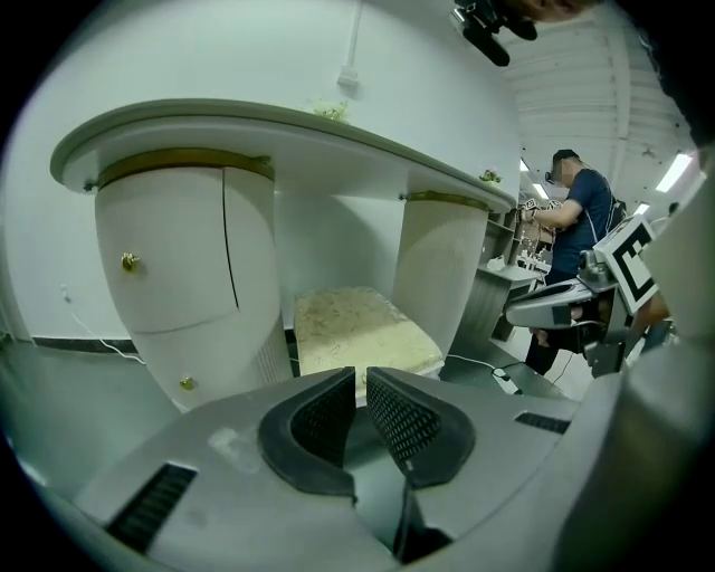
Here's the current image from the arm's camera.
- Identify the one closer to the camera: the spot at pixel column 305, row 390 or the stool located at column 359, row 332.
- the spot at pixel column 305, row 390
- More than 50 cm between the camera and the spot at pixel column 432, row 172? Return a boolean.
- false
- From this vantage point, how far off is the spot at pixel column 372, row 273? Measure in centimeters. A rough figure will do.
- 89 cm
- Which of the spot at pixel column 389, row 211 and the spot at pixel column 486, row 317 is the camera farther from?
- the spot at pixel column 486, row 317
